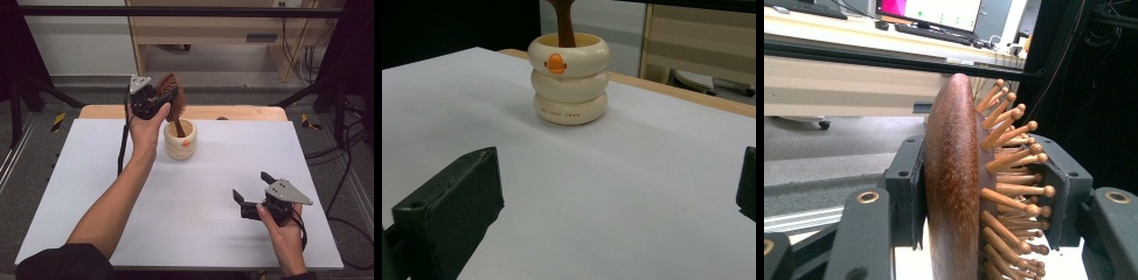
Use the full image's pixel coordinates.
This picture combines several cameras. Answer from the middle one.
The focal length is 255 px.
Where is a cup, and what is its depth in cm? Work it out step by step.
Location: (568, 80)
Endpoints: (531, 78), (608, 78)
Size in pixels = 608 − 531 = 77 px
Physical size ≈ 9.7 cm
Distance = focal length × physical size / size in pixels = 255 × 9.7 / 77 = 32.1 cm
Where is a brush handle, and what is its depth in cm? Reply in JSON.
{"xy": [565, 20], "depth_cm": 30.2}
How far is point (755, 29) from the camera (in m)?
1.146
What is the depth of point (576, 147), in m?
0.298
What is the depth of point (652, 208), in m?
0.225
